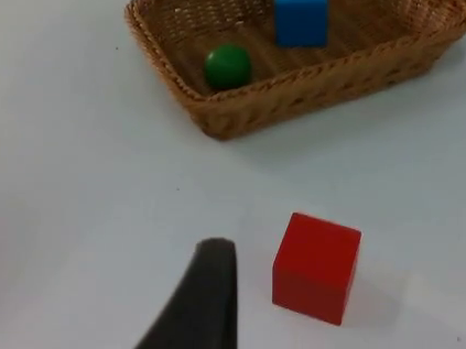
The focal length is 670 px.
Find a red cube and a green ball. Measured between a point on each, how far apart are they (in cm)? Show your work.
Red cube: at (316, 258), depth ≈ 43.7 cm
Green ball: at (228, 63), depth ≈ 59.4 cm
Offset in the image plane ≈ 14.9 cm
Depth offset = 59.4 - 43.7 = 15.7 cm
Straight-line distance = √(offset in the image plane² + depth offset²) = √(14.9² + 15.7²) = 21.6 cm
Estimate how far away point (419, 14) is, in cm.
67.4
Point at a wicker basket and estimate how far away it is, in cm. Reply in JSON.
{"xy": [397, 18], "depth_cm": 70.0}
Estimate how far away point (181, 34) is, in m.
0.68
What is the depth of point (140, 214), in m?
0.53
